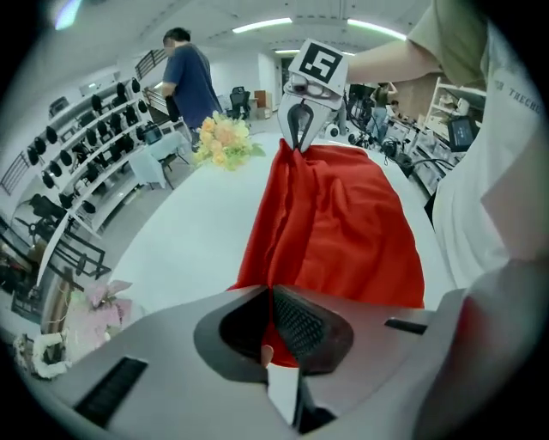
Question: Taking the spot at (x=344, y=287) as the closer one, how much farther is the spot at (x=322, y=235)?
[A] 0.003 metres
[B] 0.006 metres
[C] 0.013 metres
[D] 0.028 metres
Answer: D

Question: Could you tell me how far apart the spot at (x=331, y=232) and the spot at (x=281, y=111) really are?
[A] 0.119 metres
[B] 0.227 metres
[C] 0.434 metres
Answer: B

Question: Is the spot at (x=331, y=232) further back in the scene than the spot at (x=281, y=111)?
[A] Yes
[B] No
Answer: B

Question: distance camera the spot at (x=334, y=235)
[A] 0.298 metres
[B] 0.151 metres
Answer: B

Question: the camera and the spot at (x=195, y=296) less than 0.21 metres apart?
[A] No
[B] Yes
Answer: B

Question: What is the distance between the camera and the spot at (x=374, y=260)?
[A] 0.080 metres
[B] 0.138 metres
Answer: B

